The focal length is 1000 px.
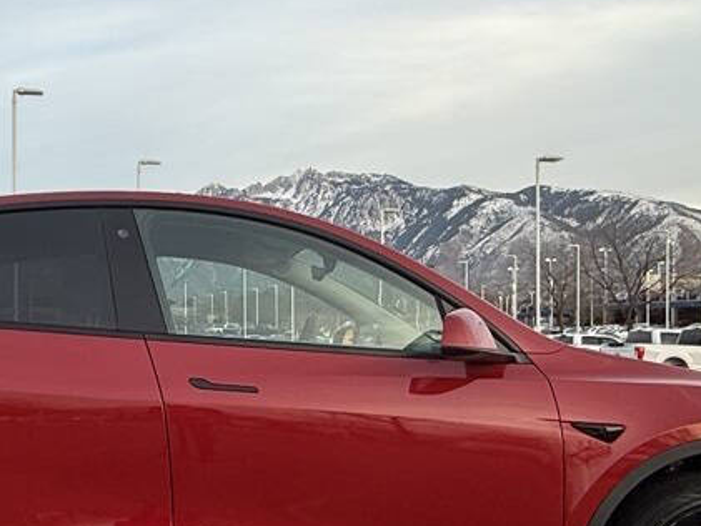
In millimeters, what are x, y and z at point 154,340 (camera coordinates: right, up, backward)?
(-654, -256, -3254)

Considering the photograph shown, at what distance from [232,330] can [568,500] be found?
1224mm

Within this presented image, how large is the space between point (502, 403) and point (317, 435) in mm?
616

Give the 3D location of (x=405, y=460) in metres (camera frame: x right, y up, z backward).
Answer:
(0.17, -0.64, -3.22)

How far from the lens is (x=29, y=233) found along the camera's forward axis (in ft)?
11.2

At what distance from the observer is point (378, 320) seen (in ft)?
11.3

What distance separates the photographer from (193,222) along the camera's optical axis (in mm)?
3542

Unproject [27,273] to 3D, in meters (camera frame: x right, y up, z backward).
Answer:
(-1.12, -0.03, -3.33)

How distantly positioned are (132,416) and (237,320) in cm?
51

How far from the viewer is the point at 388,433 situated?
10.6ft

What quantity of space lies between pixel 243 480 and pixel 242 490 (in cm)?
3

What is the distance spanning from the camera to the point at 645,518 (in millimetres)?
3359

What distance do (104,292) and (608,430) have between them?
1.73m

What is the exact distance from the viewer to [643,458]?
11.1ft

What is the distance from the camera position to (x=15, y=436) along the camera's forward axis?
3.06 meters

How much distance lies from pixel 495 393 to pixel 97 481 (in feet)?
4.35

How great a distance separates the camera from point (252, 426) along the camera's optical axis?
315 centimetres

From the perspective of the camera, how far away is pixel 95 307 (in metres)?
3.30
